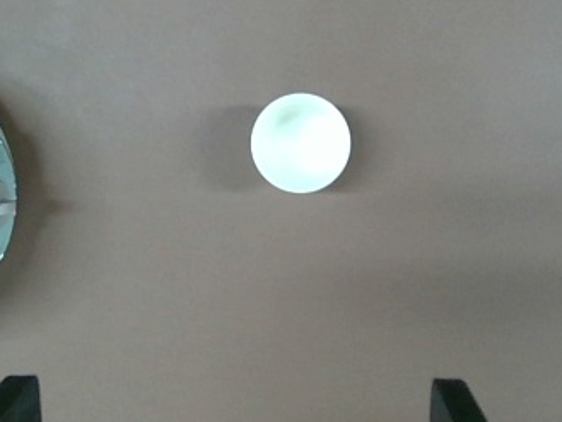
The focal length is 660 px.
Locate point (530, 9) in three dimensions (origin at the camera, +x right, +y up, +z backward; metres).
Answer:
(0.222, 0.179, -0.577)

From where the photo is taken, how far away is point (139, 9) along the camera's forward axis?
0.578 metres

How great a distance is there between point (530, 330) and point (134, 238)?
372 mm

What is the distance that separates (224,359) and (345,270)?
0.139 meters

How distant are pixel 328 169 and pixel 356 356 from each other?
194 millimetres

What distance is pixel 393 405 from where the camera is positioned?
24.62 inches

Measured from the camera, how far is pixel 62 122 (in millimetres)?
592

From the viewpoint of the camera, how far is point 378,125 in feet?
1.940

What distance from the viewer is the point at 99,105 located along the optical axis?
590mm

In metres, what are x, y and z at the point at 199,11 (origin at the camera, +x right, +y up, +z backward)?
(-0.073, 0.178, -0.578)

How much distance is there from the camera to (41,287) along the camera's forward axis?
61.2 centimetres

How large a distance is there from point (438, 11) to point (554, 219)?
8.48 inches

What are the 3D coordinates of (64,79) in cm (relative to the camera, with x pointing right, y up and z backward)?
(-19.5, 11.9, -58.7)

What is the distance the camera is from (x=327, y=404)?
0.625 metres

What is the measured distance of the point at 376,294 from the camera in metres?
0.612

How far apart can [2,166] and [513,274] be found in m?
0.455

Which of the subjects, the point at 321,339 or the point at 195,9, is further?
the point at 321,339

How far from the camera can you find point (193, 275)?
61.0 centimetres

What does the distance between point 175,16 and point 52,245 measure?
9.30 inches
